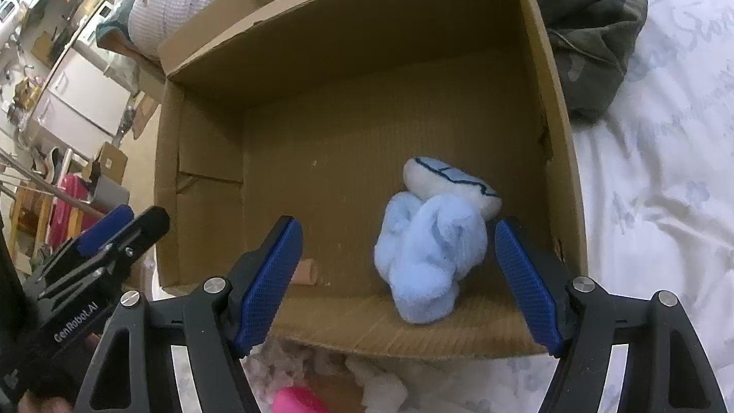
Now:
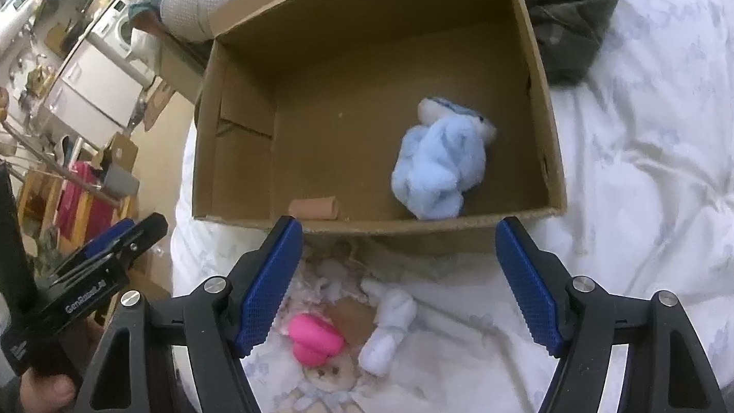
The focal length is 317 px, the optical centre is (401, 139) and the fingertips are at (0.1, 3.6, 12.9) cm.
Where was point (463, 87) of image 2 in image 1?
[460, 135]
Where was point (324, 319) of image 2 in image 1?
[310, 390]
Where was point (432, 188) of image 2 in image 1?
[421, 298]
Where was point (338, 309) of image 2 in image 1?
[324, 384]
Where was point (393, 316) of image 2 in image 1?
[381, 402]
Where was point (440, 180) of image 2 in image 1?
[430, 287]
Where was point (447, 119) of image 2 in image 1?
[440, 200]
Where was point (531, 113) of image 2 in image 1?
[546, 175]
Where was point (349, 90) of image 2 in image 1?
[325, 132]
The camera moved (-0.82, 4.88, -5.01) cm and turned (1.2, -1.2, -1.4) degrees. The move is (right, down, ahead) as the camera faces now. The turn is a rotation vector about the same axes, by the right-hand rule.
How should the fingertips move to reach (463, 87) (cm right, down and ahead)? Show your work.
Match in image 1: (460, 135)
Lens distortion: small
With the camera's turn undone = (460, 135) rotated by (-1.2, 1.2, 1.4) degrees = (467, 143)
Parallax in y = 143 − 87 = 56 px
Pixels from centre = 143 − 139 = 4 px
Depth = (focal length × move down − pixels from centre × move ahead) / parallax = (317 × 4.88 − 4 × (-5.01)) / 56 = (1546.96 − (-20.04)) / 56 = 1567 / 56 = 28.0 cm
Right of the camera ≈ 5.6 cm
Down from the camera ≈ -4.7 cm
From the fingertips = (right, down, depth) − fingertips = (5.6, -4.7, 28.0) − (0.1, 3.6, 12.9) = (5.5, -8.3, 15.1) cm
Between the fingers? no
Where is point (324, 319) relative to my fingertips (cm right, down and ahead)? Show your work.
Match in image 1: (310, 390)
Lens distortion: too large to triangulate
Depth ≈ 22.7 cm
Right of the camera ≈ -6.3 cm
Down from the camera ≈ 14.9 cm
From the fingertips = (right, down, depth) − fingertips = (-6.3, 14.9, 22.7) − (0.1, 3.6, 12.9) = (-6.4, 11.3, 9.8) cm
Between the fingers? no
